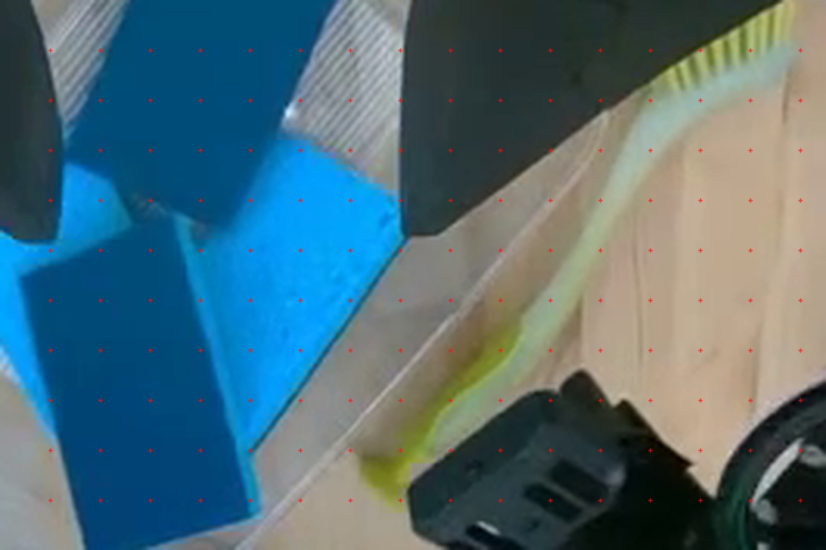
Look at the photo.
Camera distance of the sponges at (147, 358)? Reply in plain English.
Maybe 33.6 cm.
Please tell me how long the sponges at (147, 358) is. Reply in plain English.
Roughly 10.4 cm.
